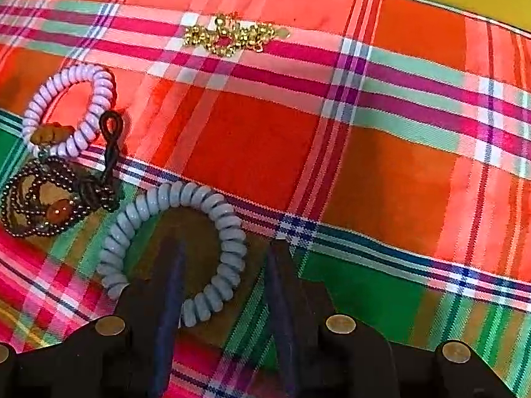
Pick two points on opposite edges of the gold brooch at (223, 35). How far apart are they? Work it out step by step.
True size ≈ 5.1 cm
Edges: (183, 37), (288, 32)
Size in the image = √((288 - 183)² + (37 - 32)²) = 105 px
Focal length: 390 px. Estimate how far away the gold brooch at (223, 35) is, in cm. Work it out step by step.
Distance from the camera = focal length · true size / size in the image = 390 · 5.1 / 105 = 18.9 cm
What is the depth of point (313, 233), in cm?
13.0
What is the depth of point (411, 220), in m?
0.124
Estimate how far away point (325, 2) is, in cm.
17.6
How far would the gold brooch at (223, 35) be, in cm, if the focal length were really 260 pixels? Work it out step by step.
Distance from the camera = focal length · true size / size in the image = 260 · 5.1 / 105 = 12.6 cm
